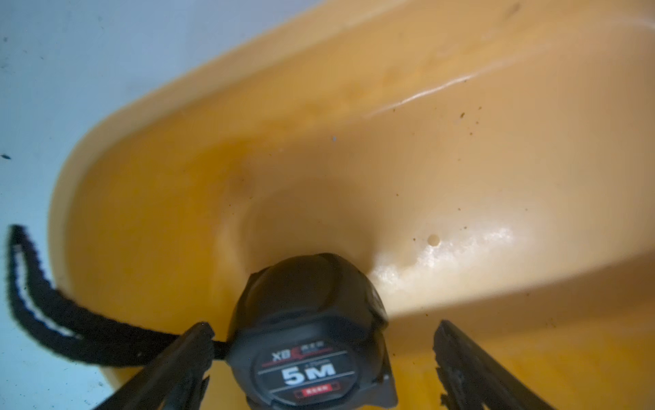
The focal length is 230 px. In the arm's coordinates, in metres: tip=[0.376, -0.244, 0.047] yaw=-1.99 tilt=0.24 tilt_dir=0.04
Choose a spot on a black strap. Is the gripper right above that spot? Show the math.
Black strap: pixel (105, 342)
Going straight down, the gripper lands at: (323, 332)
Offset right in the picture ≈ -0.065 m
Offset up in the picture ≈ 0.015 m, ignoring height (the point only appears below the landing spot because of the viewpoint)
Picture right, in the arm's axes = (cos(yaw), sin(yaw)) = (cos(-1.99), sin(-1.99)) = (-0.407, -0.913)
Picture up, in the arm's axes = (-sin(yaw), cos(yaw)) = (0.913, -0.407)
Move = offset right · picture right + offset up · picture up = -0.065 · (-0.407, -0.913) + 0.015 · (0.913, -0.407) = (0.040, 0.053) m
New position = tip + move = (0.376, -0.244) + (0.040, 0.053) = (0.416, -0.191) m
Length of the move = √(0.040² + 0.053²) = 0.066 m
Lined up (within 0.02 m)? 0.066 ≥ 0.02, so no
